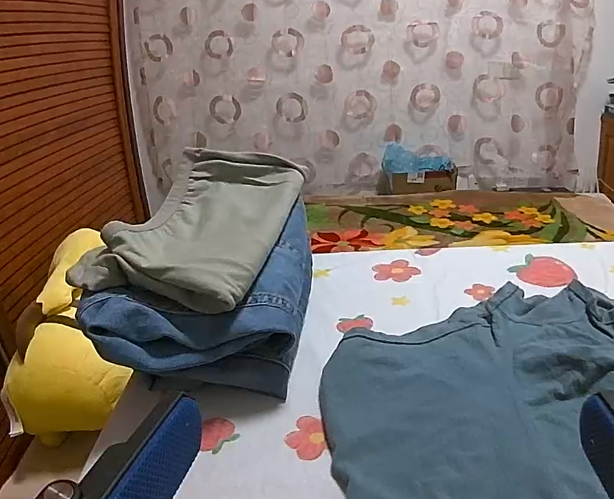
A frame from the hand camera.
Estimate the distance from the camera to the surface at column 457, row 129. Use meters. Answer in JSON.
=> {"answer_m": 2.01}
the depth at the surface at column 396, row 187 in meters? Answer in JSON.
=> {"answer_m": 1.94}
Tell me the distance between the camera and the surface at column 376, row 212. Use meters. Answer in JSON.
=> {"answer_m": 1.38}
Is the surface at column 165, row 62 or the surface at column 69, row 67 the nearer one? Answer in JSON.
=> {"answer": "surface at column 69, row 67"}
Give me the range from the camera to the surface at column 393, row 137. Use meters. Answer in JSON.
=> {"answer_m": 2.07}
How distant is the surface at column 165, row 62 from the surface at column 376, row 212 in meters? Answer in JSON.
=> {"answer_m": 1.39}
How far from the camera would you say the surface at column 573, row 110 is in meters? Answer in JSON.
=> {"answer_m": 1.88}
